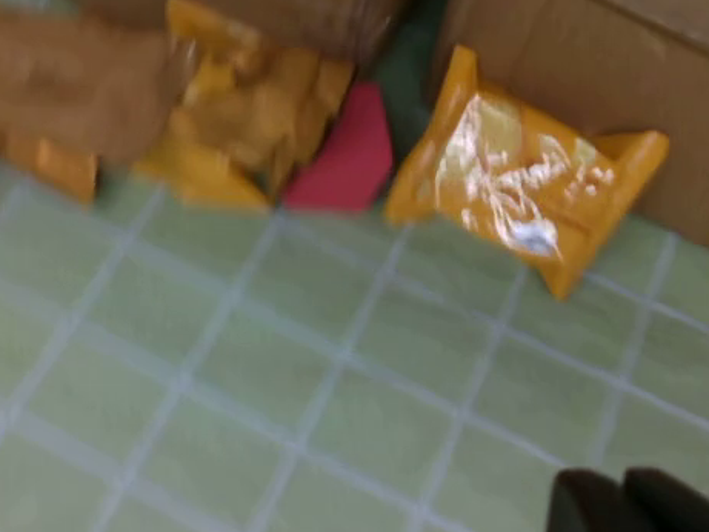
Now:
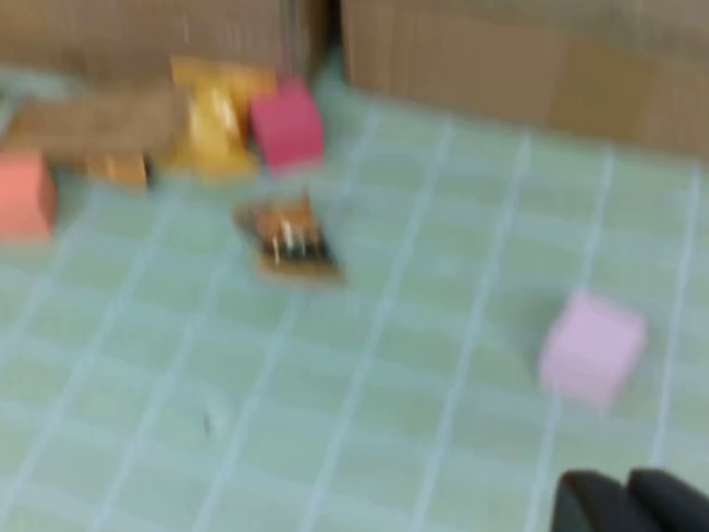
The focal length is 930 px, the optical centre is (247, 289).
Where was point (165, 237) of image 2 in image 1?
[107, 294]
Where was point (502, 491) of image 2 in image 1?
out of view
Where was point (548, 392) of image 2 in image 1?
out of view
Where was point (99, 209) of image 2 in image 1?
[13, 223]
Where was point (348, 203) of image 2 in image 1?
[394, 293]
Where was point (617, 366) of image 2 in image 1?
out of view
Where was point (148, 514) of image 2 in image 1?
out of view
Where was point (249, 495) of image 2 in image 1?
out of view
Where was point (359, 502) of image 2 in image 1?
out of view
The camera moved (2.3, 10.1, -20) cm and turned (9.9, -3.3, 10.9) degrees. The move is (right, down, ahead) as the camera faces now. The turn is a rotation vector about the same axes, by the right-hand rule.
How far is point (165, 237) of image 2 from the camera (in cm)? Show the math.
In image 1: (107, 294)
Lens distortion: small
Without the rotation = (107, 294) rotated by (-9.9, 3.3, -10.9) degrees = (178, 477)
Parallax in y = 477 - 237 = 240 px
Pixels from centre = 477 - 289 = 188 px
Depth = (focal length * move down - pixels from centre * move ahead) / parallax = (930 * 10.1 - 188 * (-20)) / 240 = (9393 - (-3760)) / 240 = 13153 / 240 = 54.8 cm
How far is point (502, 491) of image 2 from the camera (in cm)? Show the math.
In image 1: out of view, so can't triangulate
Estimated depth ~ 44.5 cm
